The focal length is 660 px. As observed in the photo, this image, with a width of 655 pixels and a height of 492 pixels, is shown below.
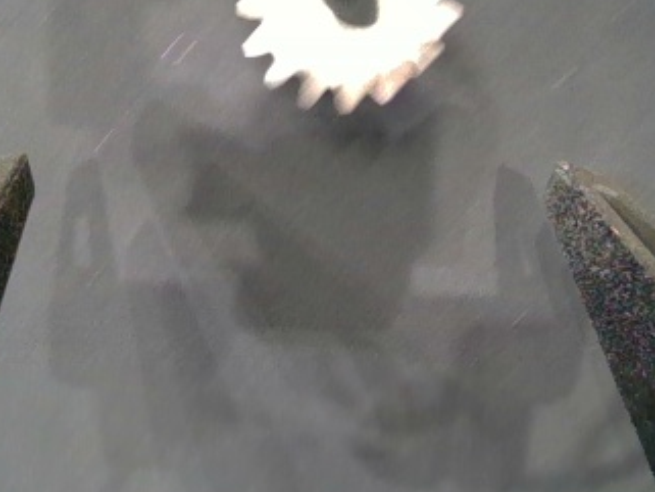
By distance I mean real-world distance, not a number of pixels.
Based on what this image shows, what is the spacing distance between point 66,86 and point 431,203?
0.315ft

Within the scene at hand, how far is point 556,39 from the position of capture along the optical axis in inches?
6.55

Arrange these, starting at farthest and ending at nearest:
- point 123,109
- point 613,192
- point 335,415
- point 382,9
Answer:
point 335,415 > point 123,109 > point 382,9 > point 613,192

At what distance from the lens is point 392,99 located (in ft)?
0.54

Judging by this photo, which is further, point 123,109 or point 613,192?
point 123,109

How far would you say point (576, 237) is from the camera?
0.399ft

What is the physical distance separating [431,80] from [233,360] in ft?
0.28

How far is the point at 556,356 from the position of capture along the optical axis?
18.1cm

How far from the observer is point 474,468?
18.5 centimetres

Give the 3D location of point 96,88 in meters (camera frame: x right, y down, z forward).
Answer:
(-0.057, -0.039, 0.157)

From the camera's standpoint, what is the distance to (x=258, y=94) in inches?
6.34

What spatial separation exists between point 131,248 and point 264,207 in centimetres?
3.6

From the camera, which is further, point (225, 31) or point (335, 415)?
point (335, 415)

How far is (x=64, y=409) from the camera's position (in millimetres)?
171

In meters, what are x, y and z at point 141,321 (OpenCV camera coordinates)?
(-0.048, 0.020, 0.169)

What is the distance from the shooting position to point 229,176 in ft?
0.54

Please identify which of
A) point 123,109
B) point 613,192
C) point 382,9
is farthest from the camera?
point 123,109

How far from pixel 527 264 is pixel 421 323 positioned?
0.100ft

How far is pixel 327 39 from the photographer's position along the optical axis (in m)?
0.14

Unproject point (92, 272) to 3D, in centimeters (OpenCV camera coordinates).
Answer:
(-6.1, 0.7, 16.5)

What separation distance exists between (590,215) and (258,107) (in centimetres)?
8.1

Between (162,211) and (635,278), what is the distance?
0.11 meters
